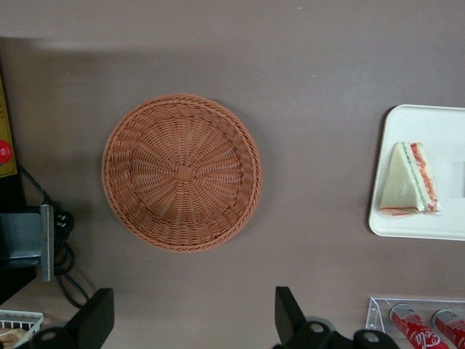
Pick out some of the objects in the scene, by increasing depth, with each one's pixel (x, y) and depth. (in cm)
1. wrapped sandwich: [409, 188]; 50.0 cm
2. white rectangular tray: [441, 131]; 54.6 cm
3. round wicker basket: [182, 173]; 54.9 cm
4. red soda can: [421, 336]; 55.4 cm
5. clear plastic bin: [378, 310]; 62.3 cm
6. white plastic basket: [30, 322]; 62.5 cm

